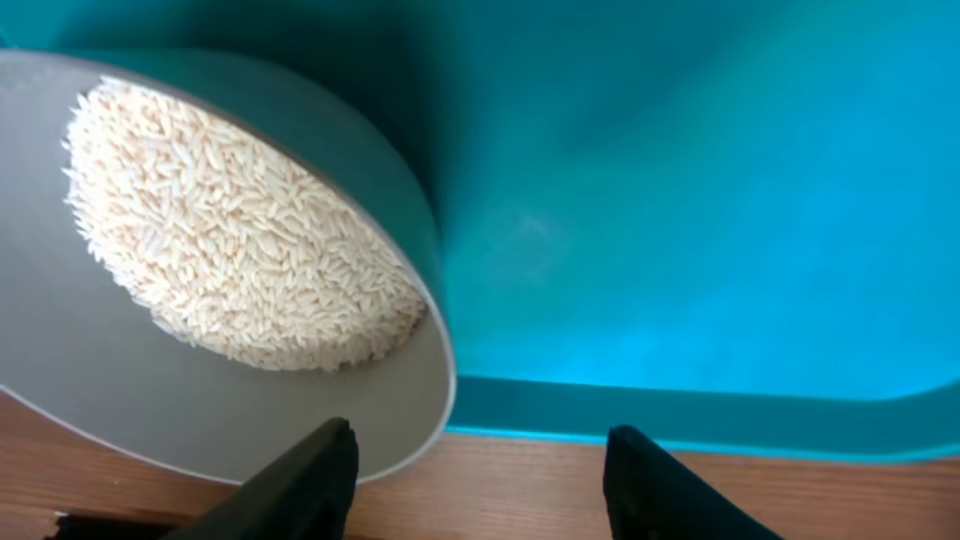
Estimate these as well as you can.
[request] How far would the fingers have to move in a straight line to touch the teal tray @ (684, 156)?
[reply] 8.5 centimetres
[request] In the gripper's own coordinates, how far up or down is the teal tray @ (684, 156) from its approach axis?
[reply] 4.5 centimetres up
